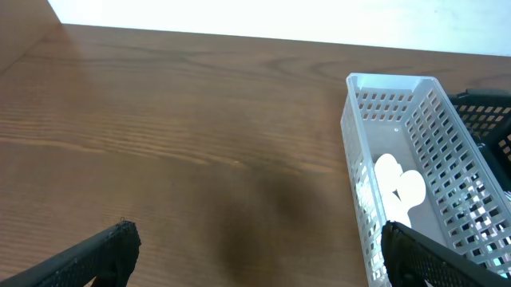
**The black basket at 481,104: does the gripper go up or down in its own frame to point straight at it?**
down

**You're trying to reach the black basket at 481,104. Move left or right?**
right

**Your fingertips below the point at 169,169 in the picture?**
yes

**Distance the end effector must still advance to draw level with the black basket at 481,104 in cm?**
26.6 centimetres

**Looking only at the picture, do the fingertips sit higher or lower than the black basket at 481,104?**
lower

